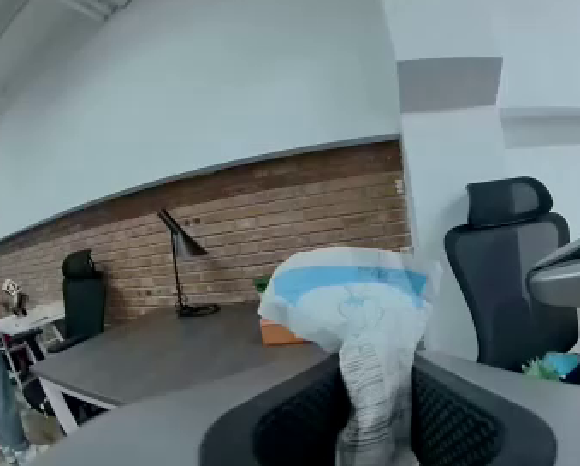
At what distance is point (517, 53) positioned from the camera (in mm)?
715

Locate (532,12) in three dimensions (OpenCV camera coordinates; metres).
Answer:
(1.099, -1.153, 0.650)

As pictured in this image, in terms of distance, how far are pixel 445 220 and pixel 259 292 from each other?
837 mm

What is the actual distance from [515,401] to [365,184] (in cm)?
118.3

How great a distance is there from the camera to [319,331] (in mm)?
101

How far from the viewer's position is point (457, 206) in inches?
33.23

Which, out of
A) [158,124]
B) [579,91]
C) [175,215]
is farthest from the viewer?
[175,215]

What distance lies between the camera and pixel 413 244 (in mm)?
1075

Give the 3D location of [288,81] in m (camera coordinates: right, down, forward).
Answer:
(-0.041, -0.682, 1.103)

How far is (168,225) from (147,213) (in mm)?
380

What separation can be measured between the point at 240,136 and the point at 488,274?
118.8 centimetres

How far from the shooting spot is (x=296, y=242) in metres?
1.291

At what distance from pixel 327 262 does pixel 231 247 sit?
134.1 cm

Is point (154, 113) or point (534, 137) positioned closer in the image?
point (534, 137)

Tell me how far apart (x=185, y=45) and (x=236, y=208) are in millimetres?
958

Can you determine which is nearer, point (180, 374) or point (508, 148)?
point (180, 374)

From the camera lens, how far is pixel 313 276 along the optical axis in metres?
0.112

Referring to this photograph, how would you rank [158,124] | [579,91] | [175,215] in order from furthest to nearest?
[175,215]
[158,124]
[579,91]

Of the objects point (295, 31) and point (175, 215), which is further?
point (175, 215)

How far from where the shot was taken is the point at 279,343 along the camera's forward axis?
0.808m

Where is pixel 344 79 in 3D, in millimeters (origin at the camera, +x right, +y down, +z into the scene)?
(202, -673, 1015)

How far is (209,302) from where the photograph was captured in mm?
1493

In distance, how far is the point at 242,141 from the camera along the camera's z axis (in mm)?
1197
